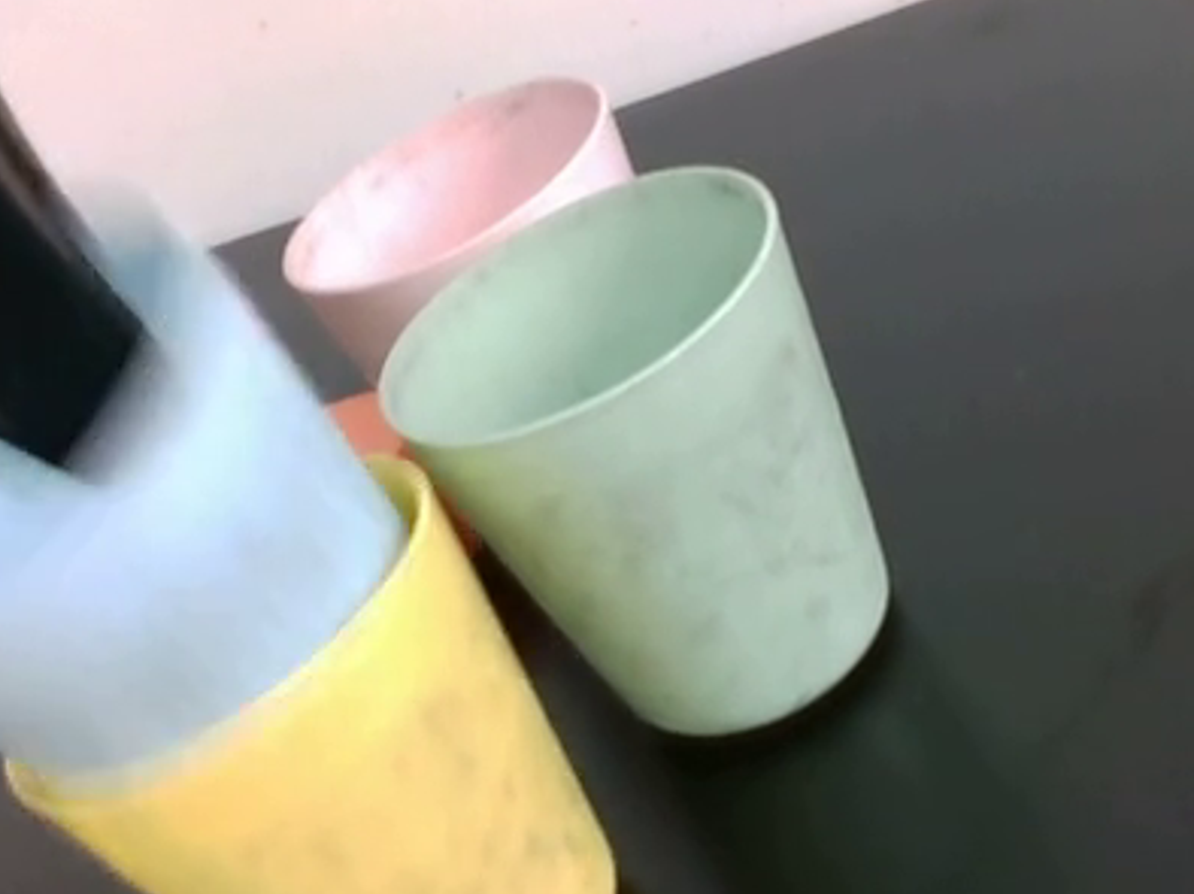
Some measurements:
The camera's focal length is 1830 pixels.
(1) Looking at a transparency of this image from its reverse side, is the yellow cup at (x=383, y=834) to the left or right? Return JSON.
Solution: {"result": "right"}
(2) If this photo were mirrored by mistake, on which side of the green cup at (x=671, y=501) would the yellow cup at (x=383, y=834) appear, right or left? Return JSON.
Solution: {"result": "right"}
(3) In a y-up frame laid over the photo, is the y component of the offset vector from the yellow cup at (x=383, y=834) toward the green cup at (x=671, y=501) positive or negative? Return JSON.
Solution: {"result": "positive"}
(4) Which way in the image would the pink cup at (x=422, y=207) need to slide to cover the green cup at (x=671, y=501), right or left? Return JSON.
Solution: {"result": "right"}
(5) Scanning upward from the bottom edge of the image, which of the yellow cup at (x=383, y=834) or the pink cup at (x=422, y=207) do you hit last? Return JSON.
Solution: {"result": "the pink cup"}
